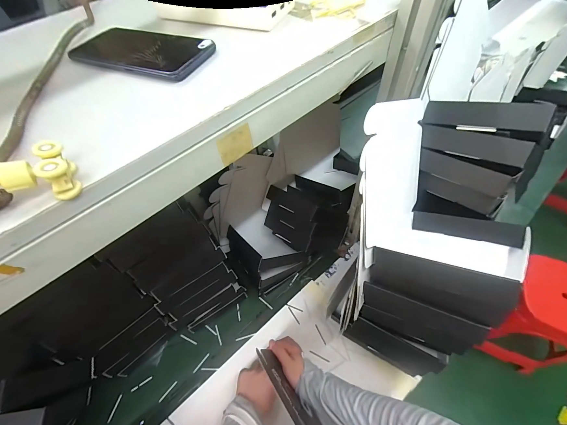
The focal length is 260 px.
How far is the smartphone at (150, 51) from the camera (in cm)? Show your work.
Edge pixels: (77, 45), (204, 62)
Physical size across the line of sight ≈ 14.2 cm
Size in pixels = √((204 - 77)² + (62 - 45)²) = 128 px
Depth = focal length × physical size / size in pixels = 260 × 14.2 / 128 = 28.8 cm
